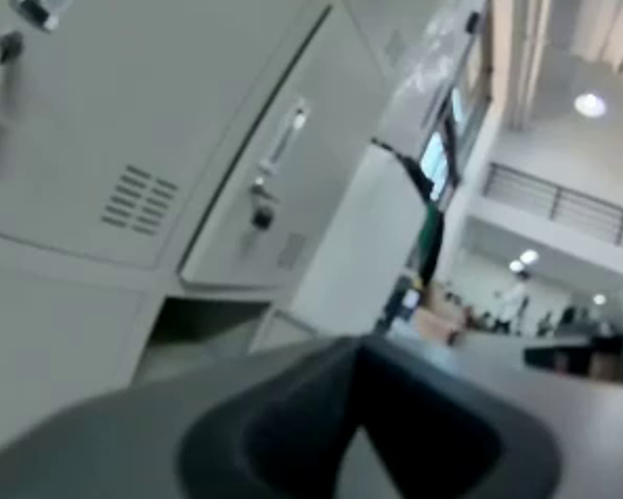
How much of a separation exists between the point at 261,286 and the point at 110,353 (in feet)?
0.81

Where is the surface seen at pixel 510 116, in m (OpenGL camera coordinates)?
(3.964, 2.544, -5.125)

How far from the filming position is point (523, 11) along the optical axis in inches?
117.13

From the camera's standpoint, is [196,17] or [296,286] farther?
[296,286]

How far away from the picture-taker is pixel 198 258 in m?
0.39

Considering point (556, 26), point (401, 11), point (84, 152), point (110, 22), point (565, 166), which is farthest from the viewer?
point (565, 166)

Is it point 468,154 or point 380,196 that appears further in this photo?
point 468,154

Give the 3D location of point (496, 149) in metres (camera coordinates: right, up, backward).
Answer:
(3.616, 1.860, -5.314)

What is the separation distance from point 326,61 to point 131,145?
11.45 inches

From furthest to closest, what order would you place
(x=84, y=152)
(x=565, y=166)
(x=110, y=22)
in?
(x=565, y=166)
(x=84, y=152)
(x=110, y=22)

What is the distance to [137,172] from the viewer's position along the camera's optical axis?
29.3 centimetres

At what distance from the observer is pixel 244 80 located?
331mm

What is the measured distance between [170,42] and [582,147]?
22.407ft

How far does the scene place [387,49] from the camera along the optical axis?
51.1cm

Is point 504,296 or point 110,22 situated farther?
point 504,296

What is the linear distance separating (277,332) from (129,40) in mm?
524

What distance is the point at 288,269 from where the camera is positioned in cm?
58.3

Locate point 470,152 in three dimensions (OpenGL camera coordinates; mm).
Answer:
(2826, 1668, -4955)

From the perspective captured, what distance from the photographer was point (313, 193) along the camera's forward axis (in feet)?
1.75

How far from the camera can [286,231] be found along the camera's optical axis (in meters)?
0.52

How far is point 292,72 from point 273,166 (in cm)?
12.8

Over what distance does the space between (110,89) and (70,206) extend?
0.363ft

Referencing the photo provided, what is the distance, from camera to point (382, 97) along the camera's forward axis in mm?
574
